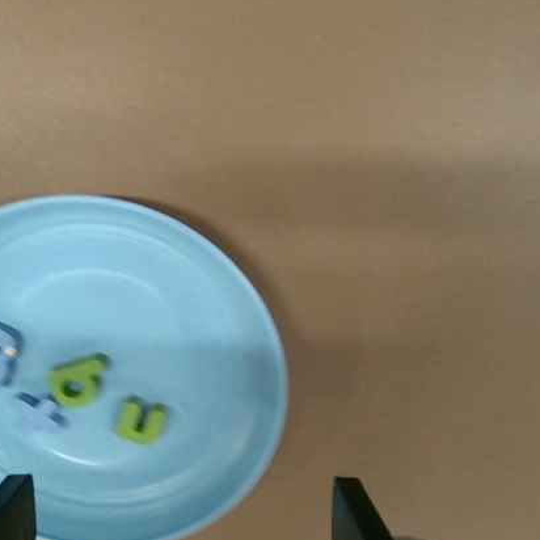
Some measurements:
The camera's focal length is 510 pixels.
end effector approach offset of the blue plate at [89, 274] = 10.4 cm
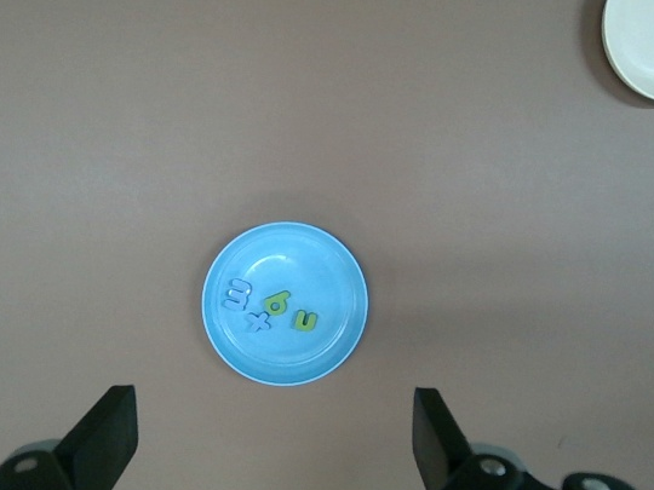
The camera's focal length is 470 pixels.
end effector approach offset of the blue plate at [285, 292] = 41.6 cm
